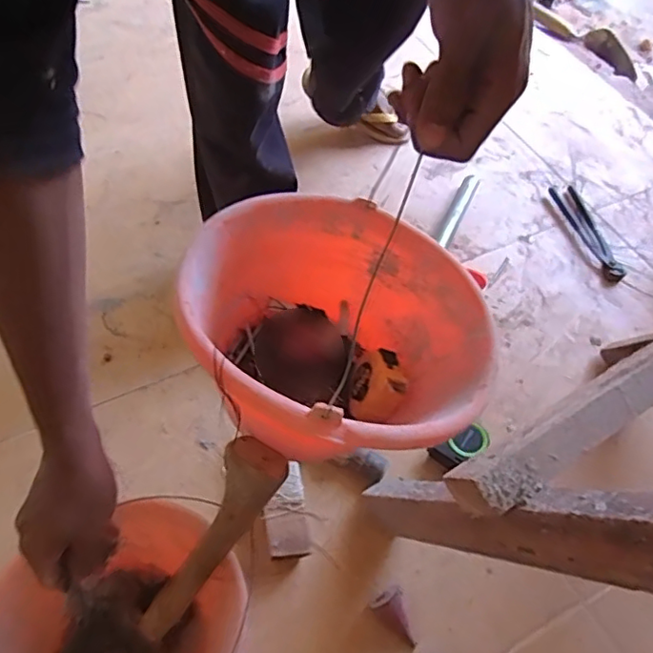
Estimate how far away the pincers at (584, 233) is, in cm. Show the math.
Edge pixels: (553, 187), (618, 283)
Physical span: about 21.5 cm
Apparent span = sqrt((618 - 553)^2 + (283 - 187)^2) = 116 px
Focal length: about 570 px
Distance from the camera = focal length * physical span / apparent span = 570 * 21.5 / 116 = 105.6 cm
